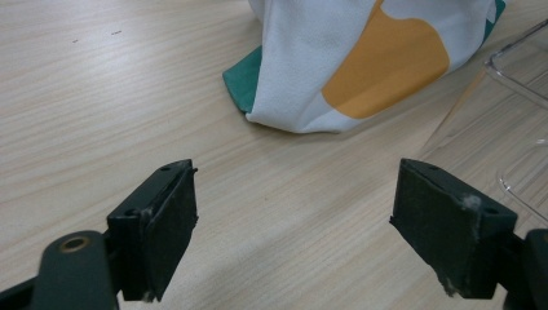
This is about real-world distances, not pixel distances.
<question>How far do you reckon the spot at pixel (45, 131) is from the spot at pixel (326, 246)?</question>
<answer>roughly 0.184 m</answer>
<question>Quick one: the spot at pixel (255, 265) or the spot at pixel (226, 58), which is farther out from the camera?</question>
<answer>The spot at pixel (226, 58).</answer>
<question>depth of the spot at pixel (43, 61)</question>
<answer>Around 0.217 m.</answer>
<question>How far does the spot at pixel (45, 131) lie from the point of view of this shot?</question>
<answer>Depth: 0.175 m.</answer>
